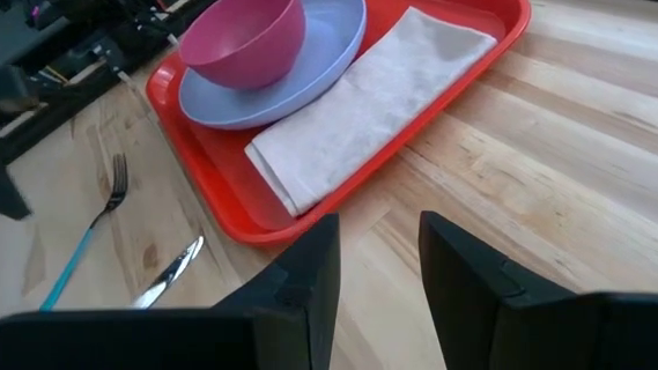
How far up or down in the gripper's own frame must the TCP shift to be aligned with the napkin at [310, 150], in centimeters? Down 5.5 cm.
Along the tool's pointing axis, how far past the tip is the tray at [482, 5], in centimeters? 32.5 cm.
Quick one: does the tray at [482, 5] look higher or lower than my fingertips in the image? Higher.
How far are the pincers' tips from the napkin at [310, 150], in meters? 0.240 m.
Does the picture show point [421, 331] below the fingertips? Yes.
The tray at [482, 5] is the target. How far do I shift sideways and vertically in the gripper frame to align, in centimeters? Right 13.5 cm / up 7.3 cm.
